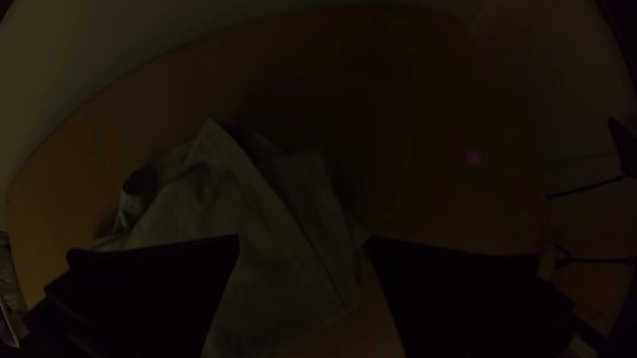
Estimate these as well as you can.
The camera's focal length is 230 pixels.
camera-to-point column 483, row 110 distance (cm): 31.8
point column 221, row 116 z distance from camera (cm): 24.8
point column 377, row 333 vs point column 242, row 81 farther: point column 242, row 81
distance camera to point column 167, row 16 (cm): 20.8
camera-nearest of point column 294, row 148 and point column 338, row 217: point column 338, row 217
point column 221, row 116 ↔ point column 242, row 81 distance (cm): 5.5
